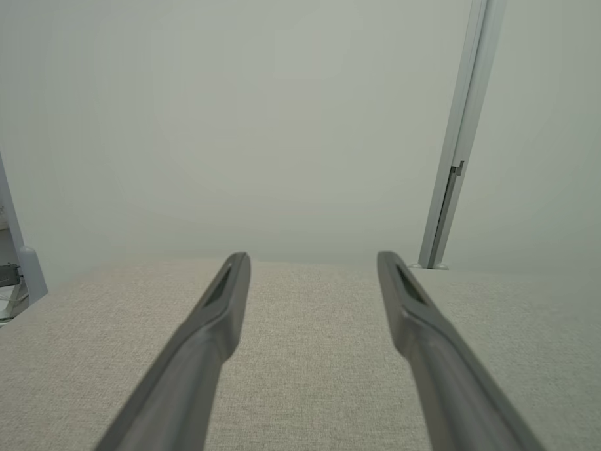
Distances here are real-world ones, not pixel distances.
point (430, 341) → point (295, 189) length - 66.3 centimeters.
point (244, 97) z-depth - 64.8 centimeters.
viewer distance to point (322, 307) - 37.5 centimeters.
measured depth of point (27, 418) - 24.2 centimeters.
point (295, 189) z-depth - 72.2 centimeters.
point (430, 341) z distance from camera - 6.9 centimeters.
